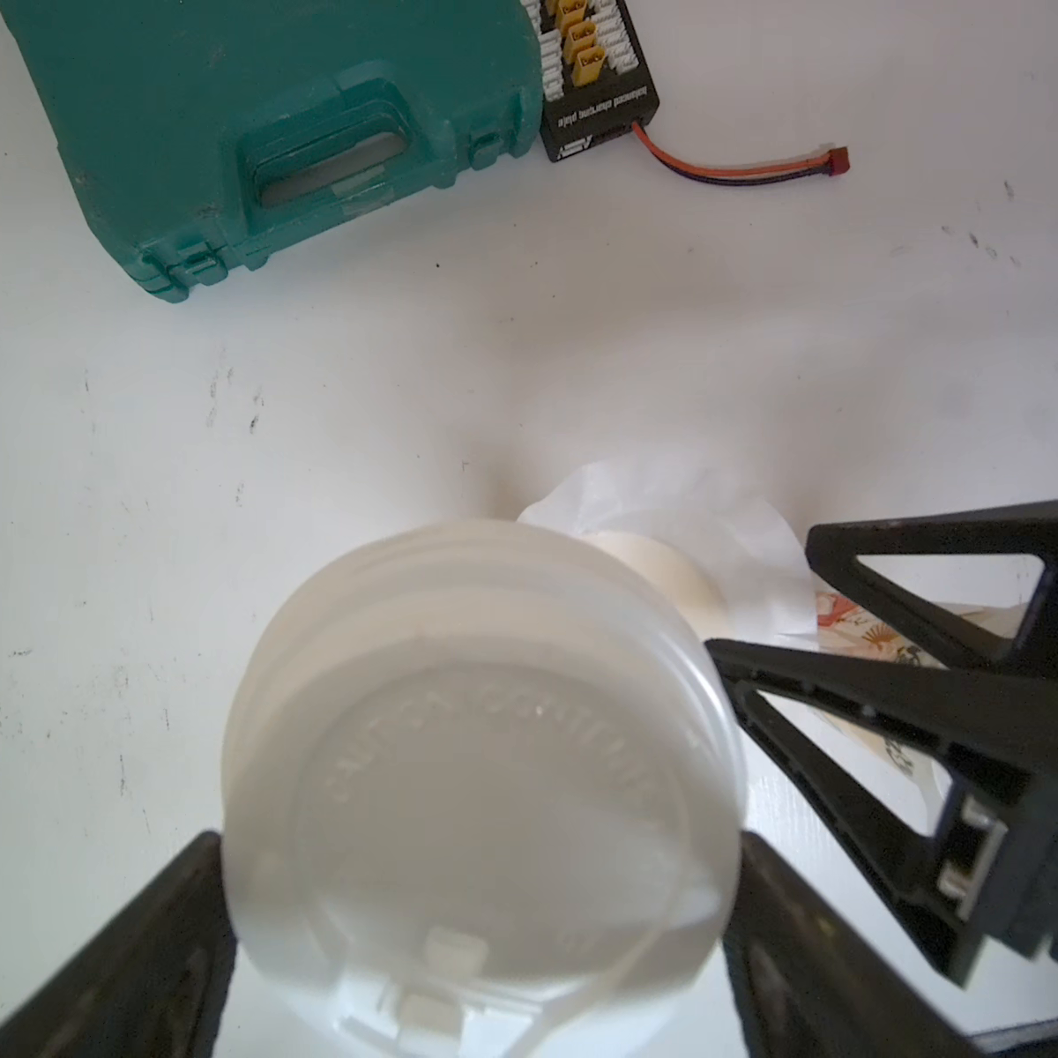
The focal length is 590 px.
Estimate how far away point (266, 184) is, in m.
0.312
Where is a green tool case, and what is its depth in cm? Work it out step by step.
Location: (243, 122)
Edge pixels: (59, 150), (527, 150)
Apparent size = 527 - 59 = 468 px
Actual size ≈ 23.9 cm
Distance = focal length · actual size / apparent size = 590 · 23.9 / 468 = 30.1 cm
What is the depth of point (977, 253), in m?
0.377
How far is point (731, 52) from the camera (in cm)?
36.3
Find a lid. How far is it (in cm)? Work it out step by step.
Location: (548, 927)
Edge pixels: (224, 792), (742, 787)
Apparent size = √((742 - 224)² + (792 - 787)²) = 518 px
Actual size ≈ 7.2 cm
Distance = focal length · actual size / apparent size = 590 · 7.2 / 518 = 8.2 cm
